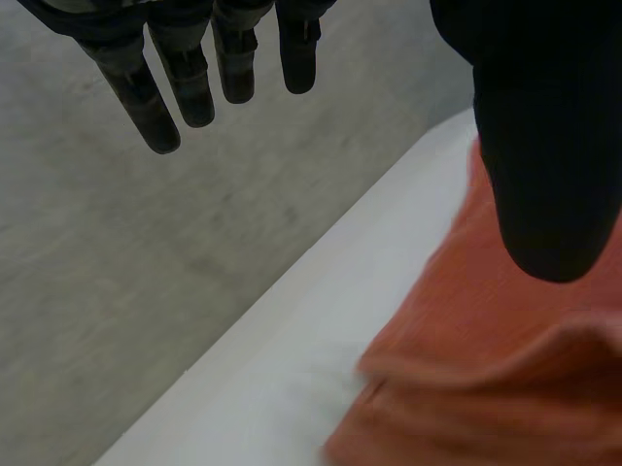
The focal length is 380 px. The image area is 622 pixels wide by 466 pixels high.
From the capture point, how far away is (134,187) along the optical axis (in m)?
0.58

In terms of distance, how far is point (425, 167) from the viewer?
648 mm

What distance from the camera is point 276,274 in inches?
26.78

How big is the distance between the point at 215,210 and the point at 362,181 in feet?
1.05

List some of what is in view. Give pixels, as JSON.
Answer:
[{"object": "cloth", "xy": [486, 369]}]

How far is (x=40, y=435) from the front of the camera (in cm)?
49.4

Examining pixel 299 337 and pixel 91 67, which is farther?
pixel 91 67

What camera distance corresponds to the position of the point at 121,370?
0.55 meters

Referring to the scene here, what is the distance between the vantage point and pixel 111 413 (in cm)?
53.4

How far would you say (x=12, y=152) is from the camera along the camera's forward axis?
1.671 feet

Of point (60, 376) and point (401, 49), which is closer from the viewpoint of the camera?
point (60, 376)

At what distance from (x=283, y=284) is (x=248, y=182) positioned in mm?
193

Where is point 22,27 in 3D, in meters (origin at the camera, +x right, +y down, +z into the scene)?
(-0.403, -0.291, 0.528)

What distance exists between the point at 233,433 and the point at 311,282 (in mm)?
239

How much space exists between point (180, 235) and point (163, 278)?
7.2 cm

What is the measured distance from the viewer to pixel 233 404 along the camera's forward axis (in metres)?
0.39

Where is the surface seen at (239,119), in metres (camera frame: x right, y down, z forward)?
(-0.129, -0.207, 0.678)
